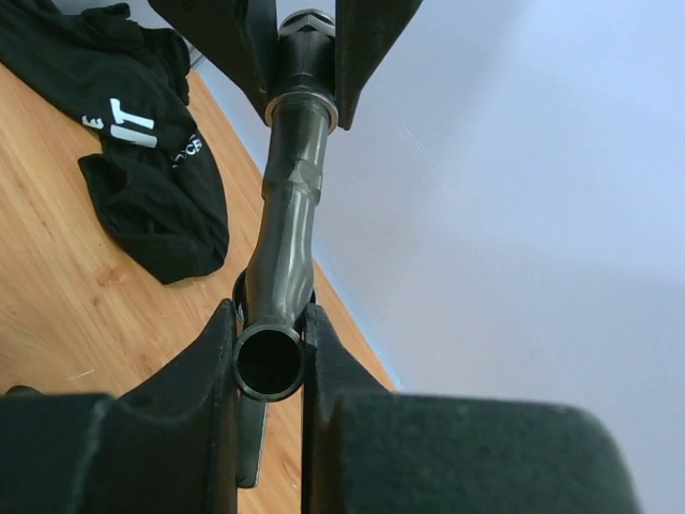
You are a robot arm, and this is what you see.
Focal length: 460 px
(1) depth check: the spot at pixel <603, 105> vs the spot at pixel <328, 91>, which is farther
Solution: the spot at pixel <603, 105>
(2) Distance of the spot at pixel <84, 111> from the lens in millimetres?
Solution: 442 mm
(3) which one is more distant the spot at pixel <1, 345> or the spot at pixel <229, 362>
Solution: the spot at pixel <1, 345>
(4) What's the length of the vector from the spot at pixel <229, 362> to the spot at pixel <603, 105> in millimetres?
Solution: 702 mm
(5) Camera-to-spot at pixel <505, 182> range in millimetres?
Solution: 697 mm
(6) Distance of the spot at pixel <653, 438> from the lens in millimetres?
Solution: 702 mm
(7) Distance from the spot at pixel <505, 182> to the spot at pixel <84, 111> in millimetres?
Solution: 562 mm
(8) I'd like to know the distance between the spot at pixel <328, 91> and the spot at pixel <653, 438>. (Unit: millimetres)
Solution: 771 mm
